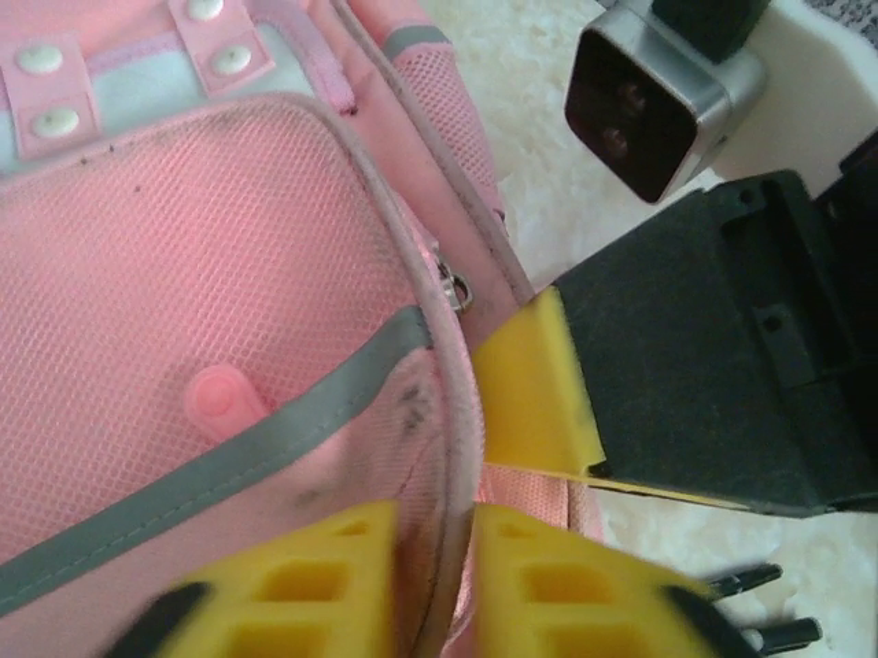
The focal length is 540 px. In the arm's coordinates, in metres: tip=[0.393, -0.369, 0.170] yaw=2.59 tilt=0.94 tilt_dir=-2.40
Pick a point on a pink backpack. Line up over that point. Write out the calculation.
Pink backpack: at (251, 211)
Going straight down, the gripper lands at: (434, 530)
Error right in the picture ≈ -0.040 m
Error up in the picture ≈ 0.078 m
Picture right, in the arm's axes = (cos(yaw), sin(yaw)) = (cos(2.59), sin(2.59)) = (-0.852, 0.524)
Picture up, in the arm's axes = (-sin(yaw), cos(yaw)) = (-0.524, -0.852)
Move = error right * picture right + error up * picture up = -0.040 * (-0.852, 0.524) + 0.078 * (-0.524, -0.852) = (-0.007, -0.087) m
Goal = tip + move = (0.393, -0.369) + (-0.007, -0.087) = (0.386, -0.456) m
Length of the move = sqrt((-0.007)^2 + (-0.087)^2) = 0.087 m
Lined up to begin with (within 0.02 m)? 0.087 >= 0.02, so no
